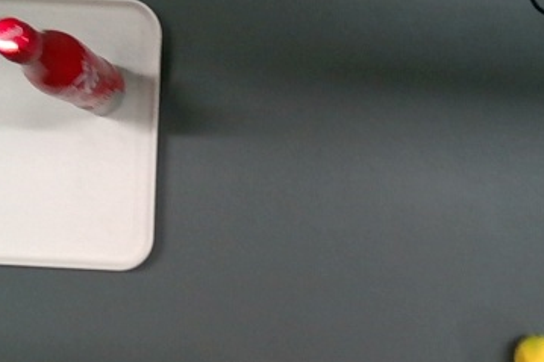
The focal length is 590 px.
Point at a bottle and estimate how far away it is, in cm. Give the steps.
Position in the image: (59, 65)
Edges: (44, 92), (68, 35)
Apparent size = √((68 − 44)² + (92 − 35)²) = 62 px
Physical size ≈ 4.8 cm
Distance = focal length × physical size ÷ apparent size = 590 × 4.8 ÷ 62 = 45.7 cm
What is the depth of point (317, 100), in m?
0.585
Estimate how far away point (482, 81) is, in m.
0.590
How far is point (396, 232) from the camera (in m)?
0.595
